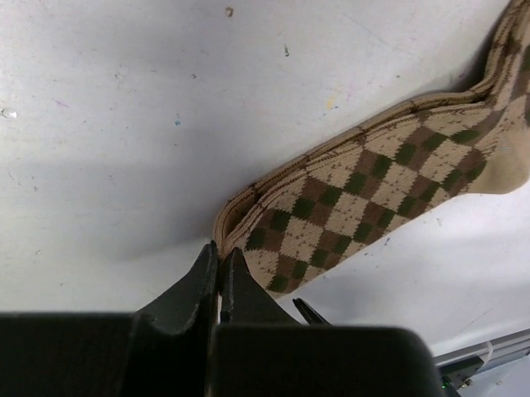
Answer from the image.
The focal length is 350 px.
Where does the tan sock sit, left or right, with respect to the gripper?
Right.
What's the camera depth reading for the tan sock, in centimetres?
17.5 cm.
